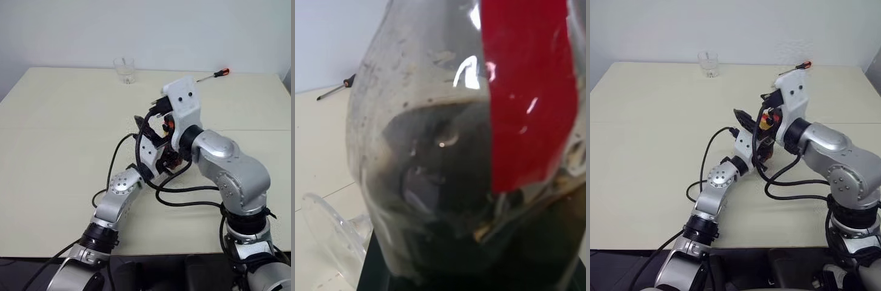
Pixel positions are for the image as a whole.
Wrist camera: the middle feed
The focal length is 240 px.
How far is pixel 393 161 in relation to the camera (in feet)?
0.450

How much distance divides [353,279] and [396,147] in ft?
0.296

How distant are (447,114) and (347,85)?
45.6 cm

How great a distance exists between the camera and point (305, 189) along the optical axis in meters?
0.232

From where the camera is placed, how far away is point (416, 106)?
0.191 metres

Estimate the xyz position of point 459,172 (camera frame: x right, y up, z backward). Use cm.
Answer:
(1.0, -1.4, -12.7)

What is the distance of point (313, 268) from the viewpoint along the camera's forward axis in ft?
0.521

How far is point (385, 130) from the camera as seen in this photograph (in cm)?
16.9

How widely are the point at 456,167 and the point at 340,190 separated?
0.487 feet

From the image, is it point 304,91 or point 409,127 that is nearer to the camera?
point 409,127

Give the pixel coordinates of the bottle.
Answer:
[479, 152]

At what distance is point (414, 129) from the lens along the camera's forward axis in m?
0.161

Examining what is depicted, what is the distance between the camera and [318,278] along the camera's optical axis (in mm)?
152

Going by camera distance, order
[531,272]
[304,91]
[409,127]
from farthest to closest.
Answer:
[304,91]
[409,127]
[531,272]

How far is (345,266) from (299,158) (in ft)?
0.570

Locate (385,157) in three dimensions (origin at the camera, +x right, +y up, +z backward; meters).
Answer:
(-0.033, -0.008, -0.144)

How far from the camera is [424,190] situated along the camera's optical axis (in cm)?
10.4
